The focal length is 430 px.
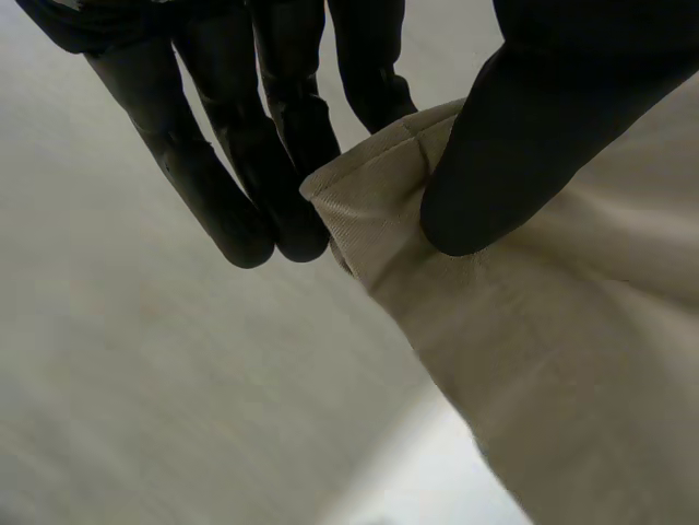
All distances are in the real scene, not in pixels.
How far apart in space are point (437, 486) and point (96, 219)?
0.566 metres

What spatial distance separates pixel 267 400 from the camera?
60.2cm

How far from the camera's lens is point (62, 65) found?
570 millimetres

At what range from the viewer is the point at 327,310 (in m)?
0.628

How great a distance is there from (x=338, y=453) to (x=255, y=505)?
133mm

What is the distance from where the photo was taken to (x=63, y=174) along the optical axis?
1.851 feet

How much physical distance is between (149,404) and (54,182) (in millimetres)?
320

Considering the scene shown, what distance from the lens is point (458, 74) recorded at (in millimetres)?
695

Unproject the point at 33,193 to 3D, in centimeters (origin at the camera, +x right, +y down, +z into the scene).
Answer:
(-41.5, -9.6, 55.6)

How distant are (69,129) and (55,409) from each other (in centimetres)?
36.8

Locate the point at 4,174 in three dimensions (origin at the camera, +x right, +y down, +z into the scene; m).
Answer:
(-0.448, -0.119, 0.550)

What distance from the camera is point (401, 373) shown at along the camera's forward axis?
0.646m

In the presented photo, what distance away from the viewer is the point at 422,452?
63.2 cm

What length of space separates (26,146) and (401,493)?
684mm

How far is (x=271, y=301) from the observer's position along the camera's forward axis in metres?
0.612

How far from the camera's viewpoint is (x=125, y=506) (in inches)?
21.94

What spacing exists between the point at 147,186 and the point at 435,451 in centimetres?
54.4

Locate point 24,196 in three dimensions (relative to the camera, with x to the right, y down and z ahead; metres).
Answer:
(-0.425, -0.091, 0.554)
